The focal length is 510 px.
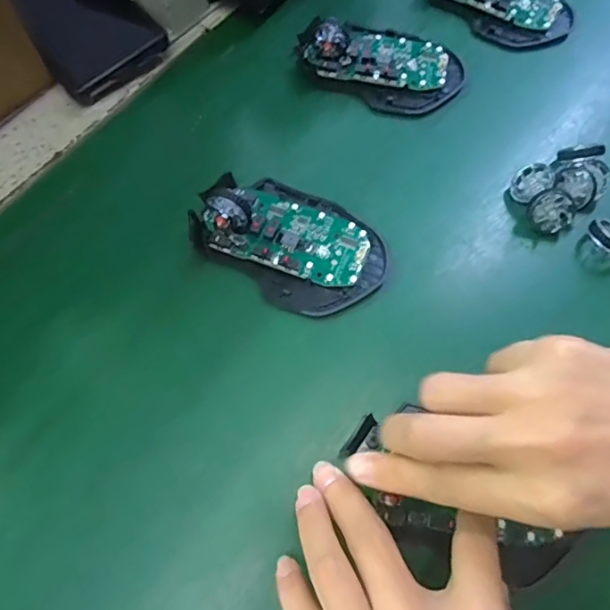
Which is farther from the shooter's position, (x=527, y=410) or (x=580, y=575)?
(x=580, y=575)

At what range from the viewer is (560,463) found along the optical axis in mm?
172

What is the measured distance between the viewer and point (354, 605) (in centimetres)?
18.5

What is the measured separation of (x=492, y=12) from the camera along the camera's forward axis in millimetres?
389

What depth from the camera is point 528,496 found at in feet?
0.584

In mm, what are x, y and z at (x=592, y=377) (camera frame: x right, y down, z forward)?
(101, 26, 181)

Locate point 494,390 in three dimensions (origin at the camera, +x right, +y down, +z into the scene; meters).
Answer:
(0.070, 0.031, 0.190)

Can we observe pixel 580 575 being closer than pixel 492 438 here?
No

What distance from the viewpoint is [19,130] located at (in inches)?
13.81

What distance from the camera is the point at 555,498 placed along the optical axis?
0.569 ft

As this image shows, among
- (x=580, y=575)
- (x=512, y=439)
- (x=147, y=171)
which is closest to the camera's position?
(x=512, y=439)

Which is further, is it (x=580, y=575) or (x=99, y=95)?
(x=99, y=95)

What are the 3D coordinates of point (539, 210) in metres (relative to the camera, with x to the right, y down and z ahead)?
(0.141, -0.057, 0.308)

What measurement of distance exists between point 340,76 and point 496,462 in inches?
11.13

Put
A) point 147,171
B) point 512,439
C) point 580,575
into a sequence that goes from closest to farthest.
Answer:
point 512,439
point 580,575
point 147,171

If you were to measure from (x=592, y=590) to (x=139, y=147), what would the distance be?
1.304 feet

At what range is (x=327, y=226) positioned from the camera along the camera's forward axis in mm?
308

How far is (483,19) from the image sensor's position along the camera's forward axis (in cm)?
39.2

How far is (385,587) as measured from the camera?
18.7 cm

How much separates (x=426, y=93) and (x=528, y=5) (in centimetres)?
12.3

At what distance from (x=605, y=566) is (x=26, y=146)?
45.1cm

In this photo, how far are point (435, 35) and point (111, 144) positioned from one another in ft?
0.847

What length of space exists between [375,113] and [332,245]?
0.117m
